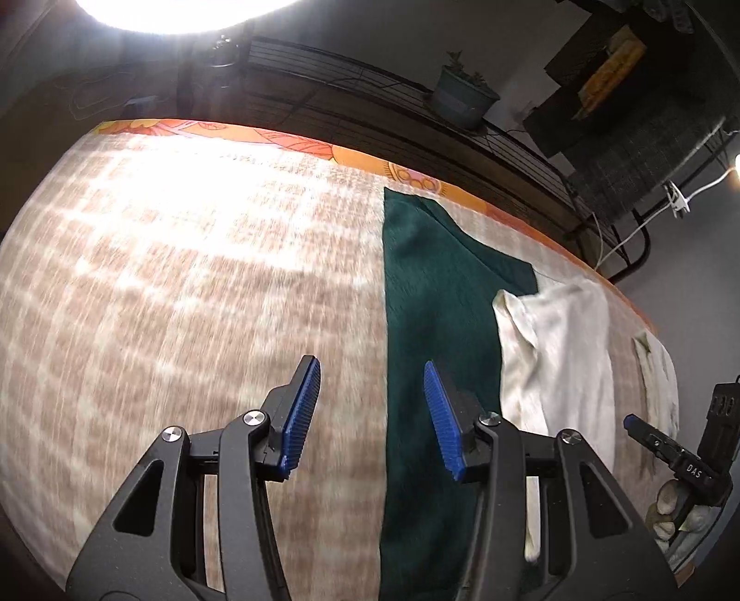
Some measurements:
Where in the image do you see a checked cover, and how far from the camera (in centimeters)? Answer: <186, 286>, 13.5 cm
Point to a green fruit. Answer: I don't see a green fruit.
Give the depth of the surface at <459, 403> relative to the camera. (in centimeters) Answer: Roughly 8.6 cm.
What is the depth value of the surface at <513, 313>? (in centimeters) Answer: Roughly 20.0 cm.
